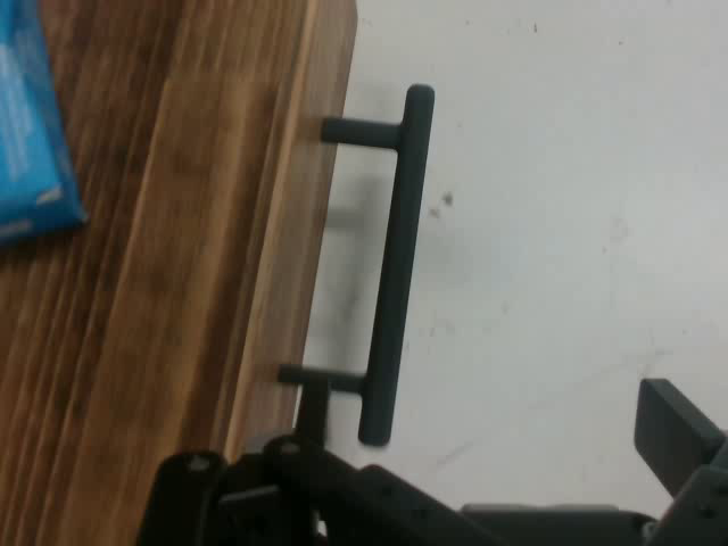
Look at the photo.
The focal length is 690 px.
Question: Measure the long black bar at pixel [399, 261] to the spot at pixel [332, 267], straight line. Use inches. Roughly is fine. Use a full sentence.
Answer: The straight-line distance between the long black bar at pixel [399, 261] and the spot at pixel [332, 267] is 3 inches.

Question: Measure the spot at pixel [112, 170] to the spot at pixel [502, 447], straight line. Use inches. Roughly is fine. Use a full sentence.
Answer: The straight-line distance between the spot at pixel [112, 170] and the spot at pixel [502, 447] is 9 inches.

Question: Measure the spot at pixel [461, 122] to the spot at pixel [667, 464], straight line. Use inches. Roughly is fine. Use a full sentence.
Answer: The straight-line distance between the spot at pixel [461, 122] and the spot at pixel [667, 464] is 12 inches.

